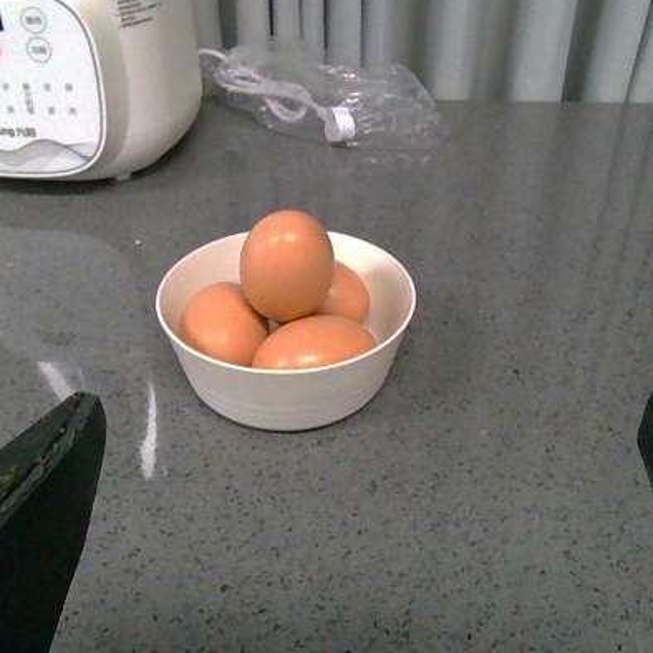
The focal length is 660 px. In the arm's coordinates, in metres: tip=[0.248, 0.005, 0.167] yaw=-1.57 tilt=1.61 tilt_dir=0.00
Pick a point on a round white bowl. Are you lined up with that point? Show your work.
Round white bowl: at (287, 388)
Spot straight below the gripper: below the picture
Error right in the picture ≈ -0.019 m
Error up in the picture ≈ 0.134 m
Picture right, in the arm's axes = (cos(yaw), sin(yaw)) = (cos(-1.57), sin(-1.57)) = (0.001, -1.000)
Picture up, in the arm's axes = (-sin(yaw), cos(yaw)) = (1.000, 0.001)
Move = error right × picture right + error up × picture up = -0.019 × (0.001, -1.000) + 0.134 × (1.000, 0.001) = (0.134, 0.019) m
Target = tip + move = (0.248, 0.005) + (0.134, 0.019) = (0.382, 0.024) m
Distance to move = √(0.134² + 0.019²) = 0.135 m
Lined up (within 0.02 m)? 0.135 ≥ 0.02, so no
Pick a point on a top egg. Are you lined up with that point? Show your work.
Top egg: at (284, 266)
Spot straight below the gripper: below the picture
Error right in the picture ≈ -0.021 m
Error up in the picture ≈ 0.171 m
Picture right, in the arm's axes = (cos(yaw), sin(yaw)) = (cos(-1.57), sin(-1.57)) = (0.001, -1.000)
Picture up, in the arm's axes = (-sin(yaw), cos(yaw)) = (1.000, 0.001)
Move = error right × picture right + error up × picture up = -0.021 × (0.001, -1.000) + 0.171 × (1.000, 0.001) = (0.171, 0.021) m
Target = tip + move = (0.248, 0.005) + (0.171, 0.021) = (0.419, 0.026) m
Distance to move = √(0.171² + 0.021²) = 0.172 m
Lined up (within 0.02 m)? 0.172 ≥ 0.02, so no
